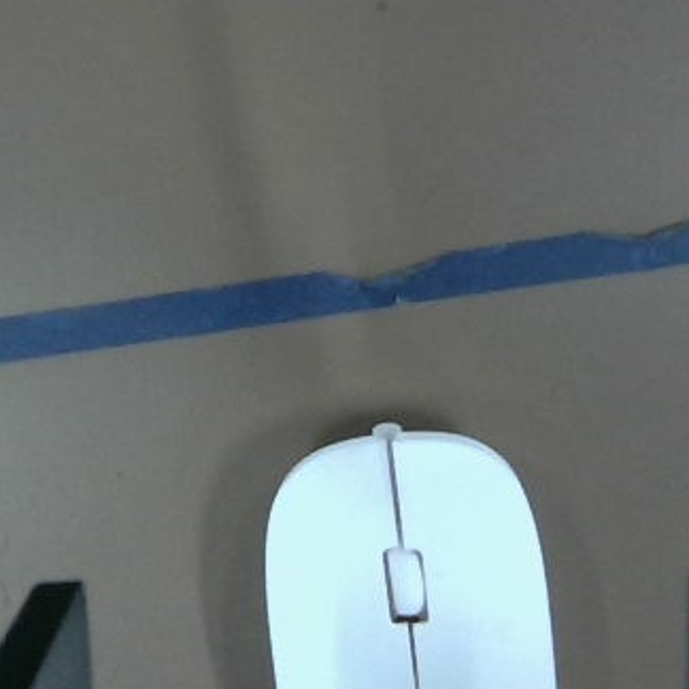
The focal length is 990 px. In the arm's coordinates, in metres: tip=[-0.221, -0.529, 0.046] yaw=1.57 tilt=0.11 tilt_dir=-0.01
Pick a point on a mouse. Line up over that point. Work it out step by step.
Mouse: pixel (411, 628)
Spot straight below the gripper: (368, 490)
Offset right in the image ≈ 0.008 m
Offset up in the image ≈ -0.028 m
Image right, in the arm's axes = (cos(yaw), sin(yaw)) = (cos(1.57), sin(1.57)) = (0.001, 1.000)
Image up, in the arm's axes = (-sin(yaw), cos(yaw)) = (-1.000, 0.001)
Move = offset right × image right + offset up × image up = 0.008 × (0.001, 1.000) + (-0.028) × (-1.000, 0.001) = (0.028, 0.008) m
Target = tip + move = (-0.221, -0.529) + (0.028, 0.008) = (-0.193, -0.521) m
Distance to move = √(0.028² + 0.008²) = 0.029 m
Already lined up (within 0.02 m)? 0.029 ≥ 0.02, so no
